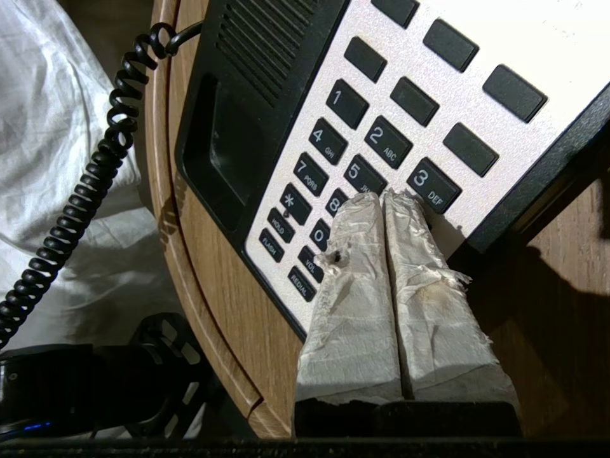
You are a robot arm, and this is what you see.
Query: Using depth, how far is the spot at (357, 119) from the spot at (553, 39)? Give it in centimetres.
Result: The distance is about 5.8cm.
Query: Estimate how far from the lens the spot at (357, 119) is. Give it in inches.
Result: Somewhere near 5.1in.
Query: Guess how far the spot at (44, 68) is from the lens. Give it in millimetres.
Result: The depth is 405mm.
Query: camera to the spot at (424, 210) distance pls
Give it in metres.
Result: Approximately 0.118m.
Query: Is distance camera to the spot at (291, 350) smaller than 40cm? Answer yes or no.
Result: yes
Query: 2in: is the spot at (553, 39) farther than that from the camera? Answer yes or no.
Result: yes
